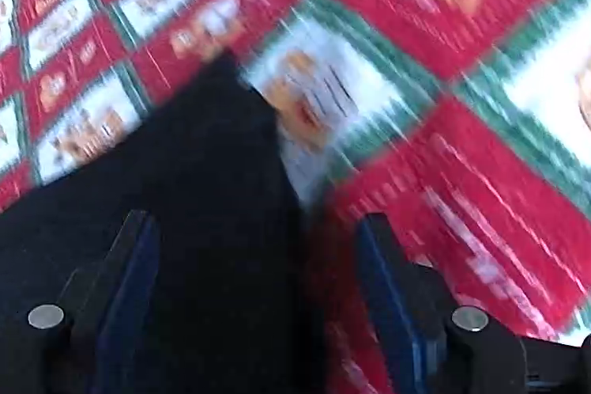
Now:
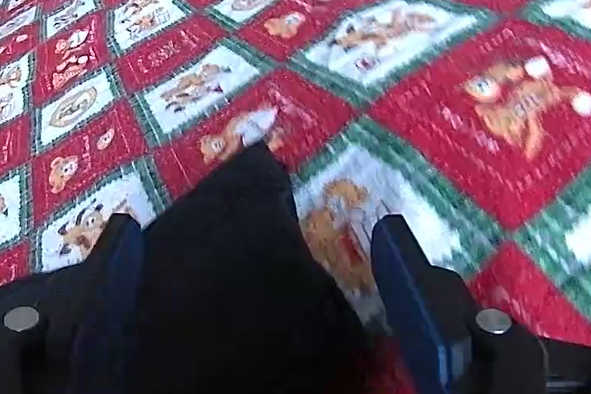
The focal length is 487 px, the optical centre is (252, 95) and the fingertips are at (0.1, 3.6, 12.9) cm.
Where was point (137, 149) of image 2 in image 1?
[116, 55]
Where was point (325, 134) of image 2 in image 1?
[279, 12]
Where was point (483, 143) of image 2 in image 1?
[424, 4]
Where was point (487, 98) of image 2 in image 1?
out of view
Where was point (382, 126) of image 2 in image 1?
out of view
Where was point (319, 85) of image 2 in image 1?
out of view
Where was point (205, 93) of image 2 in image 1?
out of view
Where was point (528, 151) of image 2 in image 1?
[467, 8]
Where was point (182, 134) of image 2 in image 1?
[154, 33]
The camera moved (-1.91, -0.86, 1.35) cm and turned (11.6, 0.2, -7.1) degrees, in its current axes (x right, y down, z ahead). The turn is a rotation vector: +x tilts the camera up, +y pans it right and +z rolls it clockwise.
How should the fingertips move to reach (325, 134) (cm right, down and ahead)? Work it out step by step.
In image 1: (279, 12)
Lens distortion: small
Corrected for the turn = (279, 12) rotated by (-11.6, -0.2, 7.1) degrees = (281, 115)
Disparity in x = 281 − 325 = -44 px
Pixels from centre = 281 − 252 = 29 px
Depth = (focal length × move right − pixels from centre × move ahead) / disparity = (487 × (-1.91) − 29 × 1.35) / (-44) = (-930.17 − 39.15) / (-44) = -969.32 / (-44) = 22.0 cm
Right of the camera = (x − centre x) × depth / focal length = (325 − 252) × 22.0 / 487 = 3.3 cm
Down from the camera = (y − centre y) × depth / focal length = (134 − 95) × 22.0 / 487 = 1.8 cm
From the fingertips = (right, down, depth) − fingertips = (3.3, 1.8, 22.0) − (0.1, 3.6, 12.9) = (3.2, -1.8, 9.1) cm
Between the fingers? no
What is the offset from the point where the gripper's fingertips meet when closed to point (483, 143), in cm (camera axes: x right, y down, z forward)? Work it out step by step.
In image 1: (424, 4)
Lens distortion: too large to triangulate
Estimated depth ≈ 16.3 cm
Right of the camera ≈ 8.4 cm
Down from the camera ≈ 1.7 cm
From the fingertips = (right, down, depth) − fingertips = (8.4, 1.7, 16.3) − (0.1, 3.6, 12.9) = (8.3, -1.9, 3.4) cm
Between the fingers? no
